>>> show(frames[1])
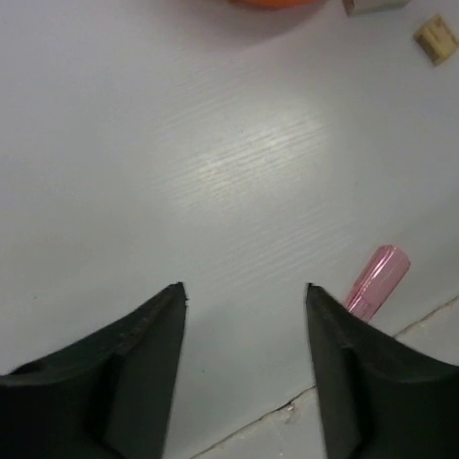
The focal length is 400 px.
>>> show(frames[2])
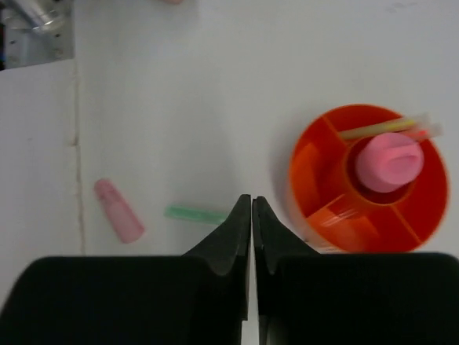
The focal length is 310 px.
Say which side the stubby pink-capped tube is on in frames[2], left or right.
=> Left
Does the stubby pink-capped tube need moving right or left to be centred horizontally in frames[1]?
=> Left
